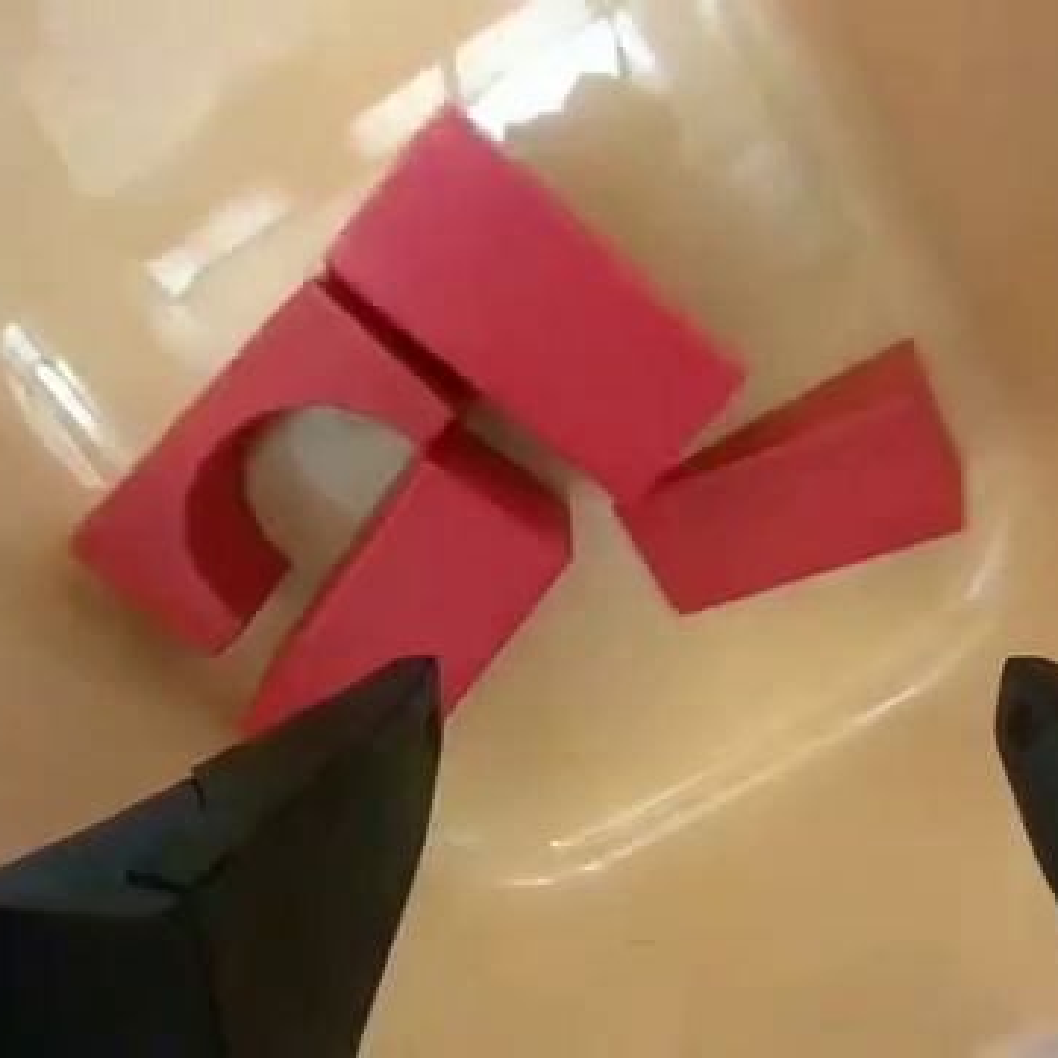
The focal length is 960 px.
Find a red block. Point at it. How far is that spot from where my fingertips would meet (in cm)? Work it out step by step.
Where the fingertips would meet: at (728, 705), depth: about 11.0 cm
Red block: at (471, 263), depth: about 13.7 cm
Forward = object depth - fingertip depth = 13.7 - 11.0 = 2.7 cm
Right of the fingertips: about -3.4 cm
Down from the fingertips: about -5.9 cm
Total distance = sqrt(forward^2 + right^2 + down^2) = sqrt(2.7^2 + (-3.4)^2 + (-5.9)^2) = 7.3 cm
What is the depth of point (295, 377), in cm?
14.0
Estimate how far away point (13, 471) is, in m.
0.155
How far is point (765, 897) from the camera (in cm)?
18.3
